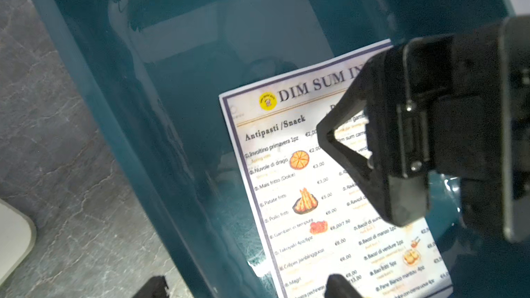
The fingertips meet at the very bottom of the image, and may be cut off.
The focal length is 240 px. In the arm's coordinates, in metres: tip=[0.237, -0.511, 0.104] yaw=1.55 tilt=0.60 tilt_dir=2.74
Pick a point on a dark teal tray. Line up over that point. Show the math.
Dark teal tray: pixel (172, 26)
Going straight down, the gripper lands at: (215, 240)
Offset right in the picture ≈ -0.032 m
Offset up in the picture ≈ 0.145 m
Picture right, in the arm's axes = (cos(yaw), sin(yaw)) = (cos(1.55), sin(1.55)) = (0.021, 1.000)
Picture up, in the arm's axes = (-sin(yaw), cos(yaw)) = (-1.000, 0.021)
Move = offset right * picture right + offset up * picture up = -0.032 * (0.021, 1.000) + 0.145 * (-1.000, 0.021) = (-0.146, -0.029) m
Goal = tip + move = (0.237, -0.511) + (-0.146, -0.029) = (0.091, -0.540) m
Length of the move = sqrt((-0.146)^2 + (-0.029)^2) = 0.149 m
Lined up before moving (within 0.02 m)? 0.149 >= 0.02, so no
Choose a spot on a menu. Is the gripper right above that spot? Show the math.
Menu: pixel (323, 231)
Going straight down, the gripper lands at: (215, 240)
Offset right in the picture ≈ 0.084 m
Offset up in the picture ≈ 0.003 m
Picture right, in the arm's axes = (cos(yaw), sin(yaw)) = (cos(1.55), sin(1.55)) = (0.021, 1.000)
Picture up, in the arm's axes = (-sin(yaw), cos(yaw)) = (-1.000, 0.021)
Move = offset right * picture right + offset up * picture up = 0.084 * (0.021, 1.000) + 0.003 * (-1.000, 0.021) = (-0.001, 0.084) m
Goal = tip + move = (0.237, -0.511) + (-0.001, 0.084) = (0.236, -0.427) m
Length of the move = sqrt((-0.001)^2 + 0.084^2) = 0.084 m
Lined up (within 0.02 m)? 0.084 >= 0.02, so no
